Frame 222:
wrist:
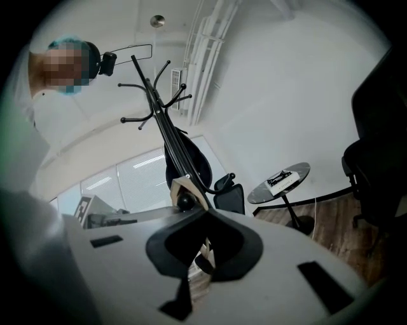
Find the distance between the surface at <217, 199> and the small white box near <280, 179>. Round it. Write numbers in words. eighty-five centimetres
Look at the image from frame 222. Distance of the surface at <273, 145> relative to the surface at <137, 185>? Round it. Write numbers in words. two hundred forty-five centimetres
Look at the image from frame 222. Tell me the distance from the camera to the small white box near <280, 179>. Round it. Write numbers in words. sixty-nine centimetres
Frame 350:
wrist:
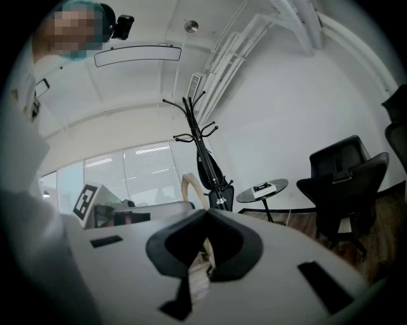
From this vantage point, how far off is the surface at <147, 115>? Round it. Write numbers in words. two hundred nineteen centimetres
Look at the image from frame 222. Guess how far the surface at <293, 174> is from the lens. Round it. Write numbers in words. sixty centimetres
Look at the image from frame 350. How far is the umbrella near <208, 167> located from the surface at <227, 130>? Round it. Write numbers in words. two hundred five centimetres
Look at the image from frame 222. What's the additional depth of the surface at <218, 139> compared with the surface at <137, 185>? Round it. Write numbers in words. eighty-three centimetres
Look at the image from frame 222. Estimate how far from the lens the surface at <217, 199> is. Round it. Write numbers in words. one hundred twenty-nine centimetres
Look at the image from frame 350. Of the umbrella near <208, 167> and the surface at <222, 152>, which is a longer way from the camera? the surface at <222, 152>
